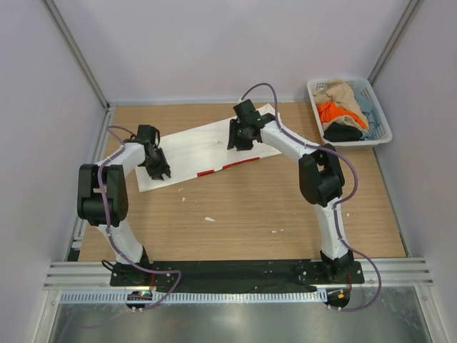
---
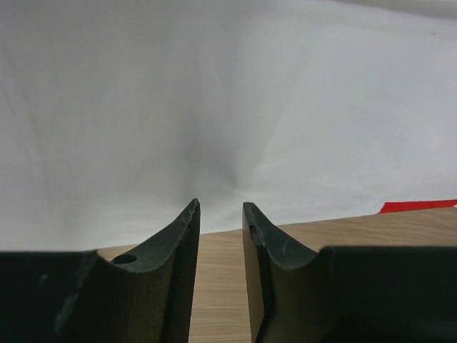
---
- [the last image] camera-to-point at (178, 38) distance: 0.114 m
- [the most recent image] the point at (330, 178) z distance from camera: 0.179 m
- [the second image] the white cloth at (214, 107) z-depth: 0.134 m
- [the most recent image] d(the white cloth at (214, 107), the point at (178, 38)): 0.034 m
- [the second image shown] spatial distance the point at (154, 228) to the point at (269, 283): 0.118 m
